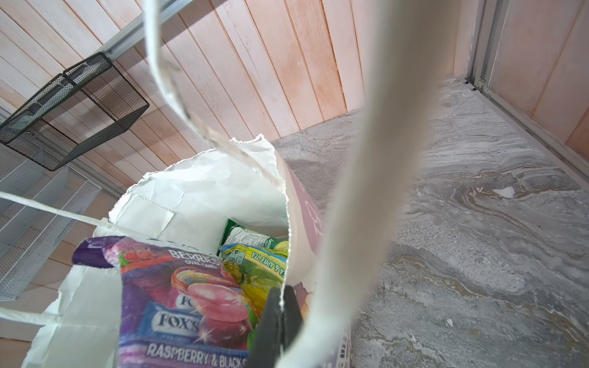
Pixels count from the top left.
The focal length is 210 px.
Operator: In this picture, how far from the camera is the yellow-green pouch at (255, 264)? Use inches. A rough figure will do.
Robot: Roughly 8 in.
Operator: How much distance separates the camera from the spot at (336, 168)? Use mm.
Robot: Roughly 466 mm.
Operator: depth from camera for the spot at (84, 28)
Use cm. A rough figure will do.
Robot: Roughly 47 cm.
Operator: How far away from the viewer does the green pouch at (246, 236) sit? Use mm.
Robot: Roughly 236 mm.
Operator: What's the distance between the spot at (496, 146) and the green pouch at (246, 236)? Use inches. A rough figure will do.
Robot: Roughly 17 in.
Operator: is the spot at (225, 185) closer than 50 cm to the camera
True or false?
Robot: True.
